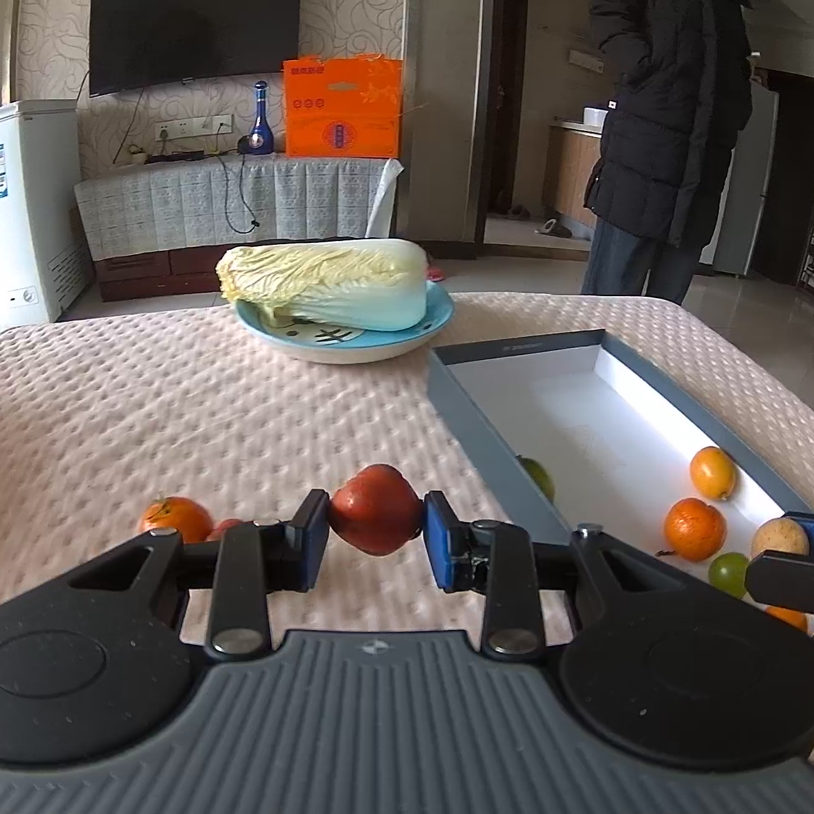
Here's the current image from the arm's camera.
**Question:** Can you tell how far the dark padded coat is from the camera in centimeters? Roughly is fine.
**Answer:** Looks like 86 cm.

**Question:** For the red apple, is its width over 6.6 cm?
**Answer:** Nope.

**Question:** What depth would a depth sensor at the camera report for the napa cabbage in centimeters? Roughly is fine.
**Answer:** 40 cm or so.

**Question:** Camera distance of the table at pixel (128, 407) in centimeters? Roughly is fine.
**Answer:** It's about 33 cm away.

